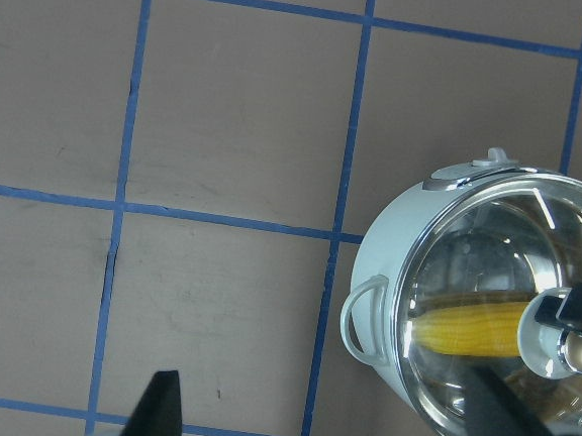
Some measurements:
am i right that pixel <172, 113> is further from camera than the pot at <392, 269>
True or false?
true
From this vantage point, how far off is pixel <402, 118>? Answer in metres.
0.515 metres
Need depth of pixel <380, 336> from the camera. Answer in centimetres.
38.8 centimetres
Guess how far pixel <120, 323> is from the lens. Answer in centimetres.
51.8 centimetres
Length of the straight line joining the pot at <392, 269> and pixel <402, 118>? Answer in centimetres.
21.0 centimetres
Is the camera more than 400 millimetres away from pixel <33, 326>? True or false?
true
